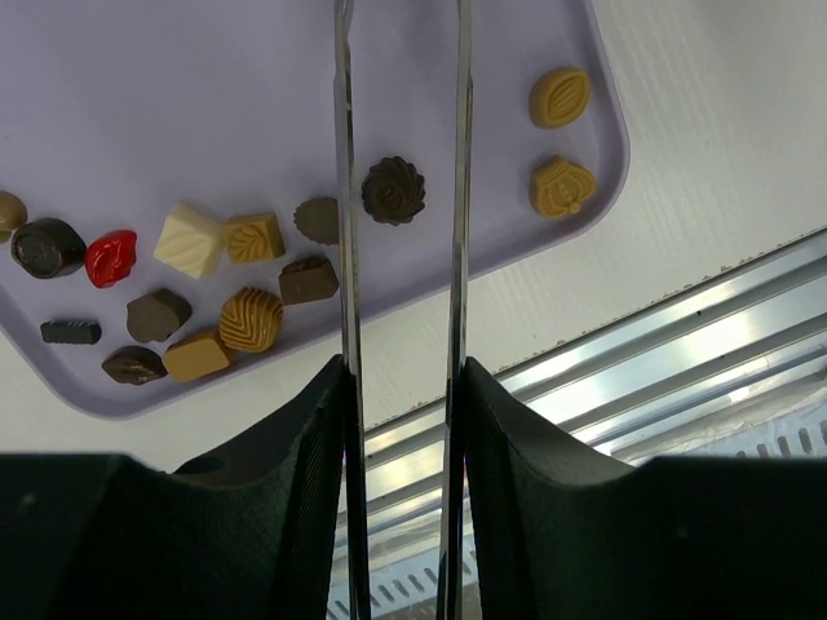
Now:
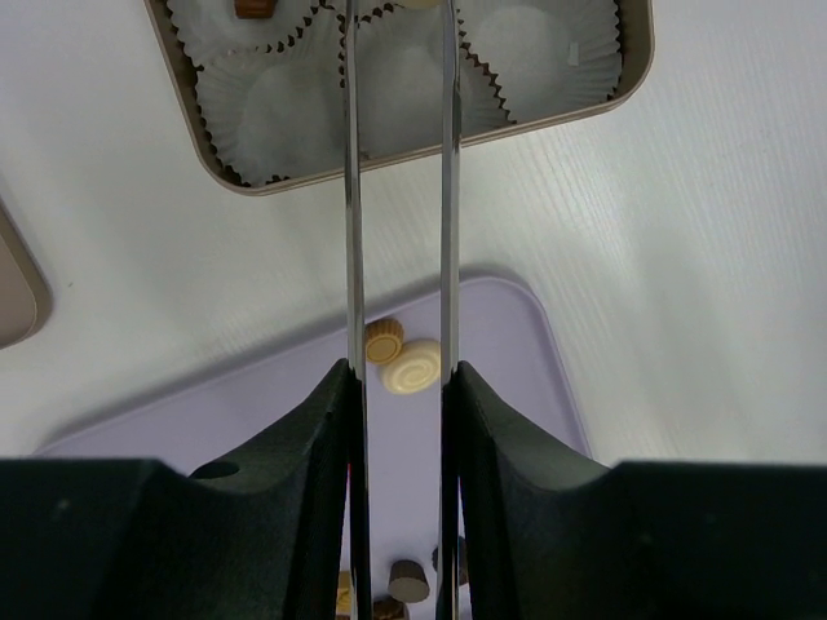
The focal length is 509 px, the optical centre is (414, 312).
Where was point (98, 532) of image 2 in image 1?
on the gripper
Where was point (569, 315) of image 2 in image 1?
out of view
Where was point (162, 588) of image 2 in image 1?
on the gripper
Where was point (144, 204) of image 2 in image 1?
out of view
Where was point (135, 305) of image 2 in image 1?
out of view
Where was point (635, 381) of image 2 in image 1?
out of view
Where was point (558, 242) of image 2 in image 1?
out of view
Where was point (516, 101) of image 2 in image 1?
out of view
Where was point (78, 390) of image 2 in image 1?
out of view
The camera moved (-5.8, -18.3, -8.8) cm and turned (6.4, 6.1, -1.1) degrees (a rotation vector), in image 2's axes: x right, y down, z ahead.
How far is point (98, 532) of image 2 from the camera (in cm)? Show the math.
Match in image 1: it moves with the camera, so can't triangulate
Depth ≈ 3.1 cm
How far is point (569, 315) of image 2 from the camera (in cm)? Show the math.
Match in image 1: out of view, so can't triangulate
Depth ≈ 28.2 cm
